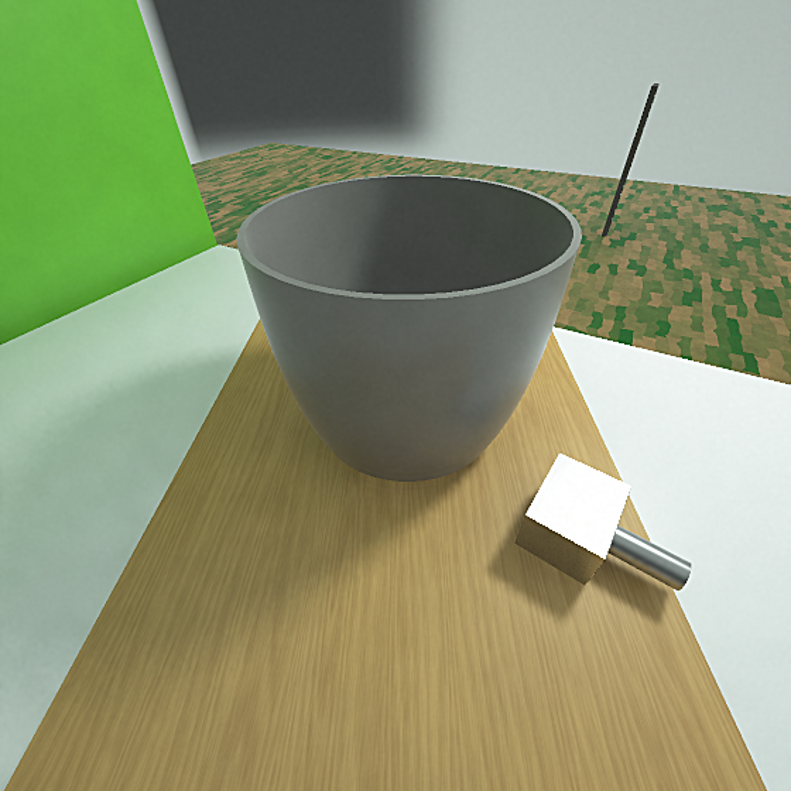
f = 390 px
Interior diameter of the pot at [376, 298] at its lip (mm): 208
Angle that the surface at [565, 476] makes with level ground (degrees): 0
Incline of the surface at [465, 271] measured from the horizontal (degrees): 84
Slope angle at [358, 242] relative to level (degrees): 87
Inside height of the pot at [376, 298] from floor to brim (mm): 174
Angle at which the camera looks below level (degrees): 43
